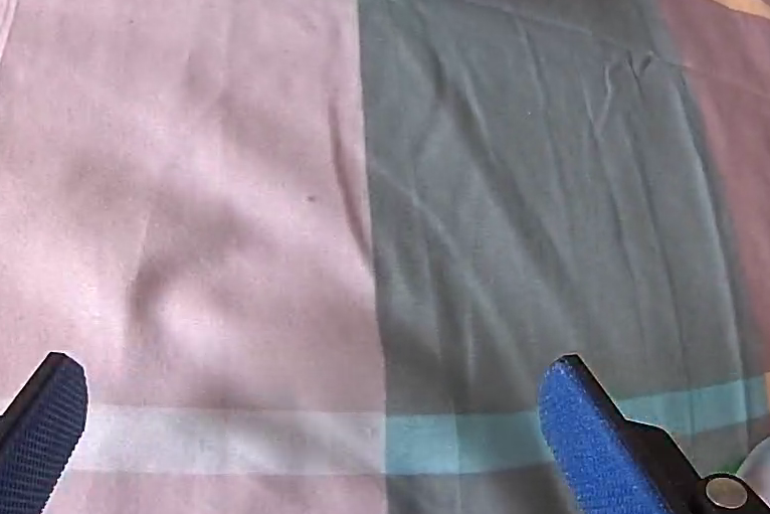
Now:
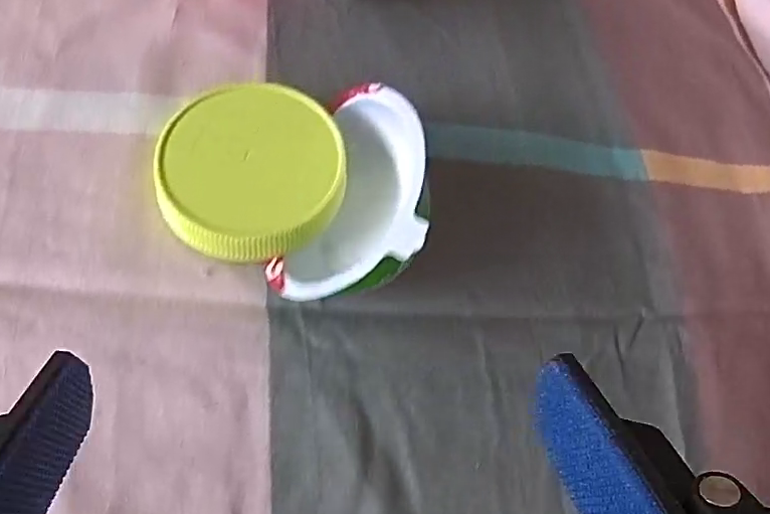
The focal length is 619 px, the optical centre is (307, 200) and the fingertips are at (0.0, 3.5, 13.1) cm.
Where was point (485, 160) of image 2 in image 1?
out of view
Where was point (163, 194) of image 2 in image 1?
out of view
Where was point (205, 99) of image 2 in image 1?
out of view
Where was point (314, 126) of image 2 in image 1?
out of view
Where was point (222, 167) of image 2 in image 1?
out of view
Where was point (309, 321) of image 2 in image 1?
out of view
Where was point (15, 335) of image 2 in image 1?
out of view
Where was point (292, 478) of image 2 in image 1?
[379, 90]
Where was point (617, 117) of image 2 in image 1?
out of view
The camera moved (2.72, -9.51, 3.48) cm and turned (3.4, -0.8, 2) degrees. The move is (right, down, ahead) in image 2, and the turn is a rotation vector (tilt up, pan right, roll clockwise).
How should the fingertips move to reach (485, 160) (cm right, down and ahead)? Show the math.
Same point in image 1: out of view, so can't triangulate
Depth by eye ≈ 21.2 cm
Right of the camera ≈ 6.3 cm
Down from the camera ≈ -1.4 cm
Offset = (right, down, depth) - fingertips = (6.3, -1.4, 21.2) - (0.0, 3.5, 13.1) = (6.3, -4.9, 8.1) cm
If I closed now, would that point be between the fingertips? no
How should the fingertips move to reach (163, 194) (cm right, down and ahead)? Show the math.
Same point in image 1: out of view, so can't triangulate
Depth by eye ≈ 16.7 cm
Right of the camera = (x - centre x) · depth / focal length = (163 - 307) · 16.7 / 619 = -3.9 cm
Down from the camera = (y - centre y) · depth / focal length = (194 - 200) · 16.7 / 619 = -0.2 cm
Offset = (right, down, depth) - fingertips = (-3.9, -0.2, 16.7) - (0.0, 3.5, 13.1) = (-3.9, -3.7, 3.6) cm
If I closed now, would that point be between the fingertips? no
